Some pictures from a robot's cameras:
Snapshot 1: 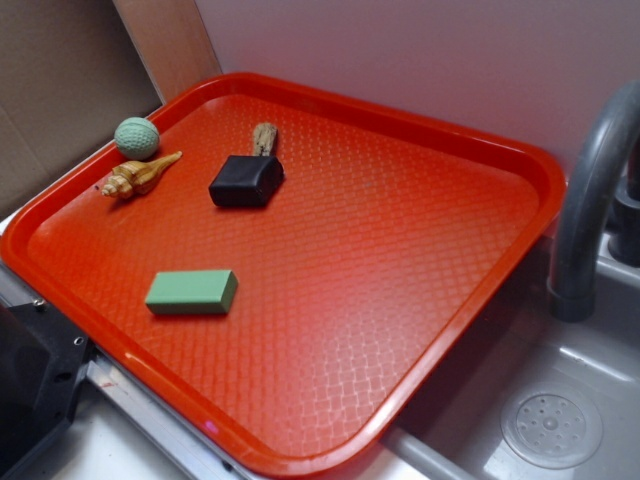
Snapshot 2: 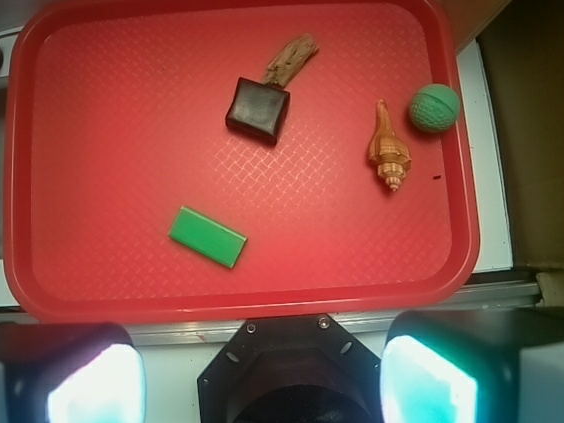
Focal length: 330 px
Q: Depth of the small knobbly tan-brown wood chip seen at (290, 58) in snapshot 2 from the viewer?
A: approx. 0.296 m
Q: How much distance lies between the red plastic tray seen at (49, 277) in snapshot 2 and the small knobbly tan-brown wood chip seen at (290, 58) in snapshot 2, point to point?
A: approx. 0.292 m
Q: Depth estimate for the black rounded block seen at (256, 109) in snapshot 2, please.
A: approx. 0.283 m
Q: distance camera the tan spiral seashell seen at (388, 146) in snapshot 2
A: approx. 0.281 m
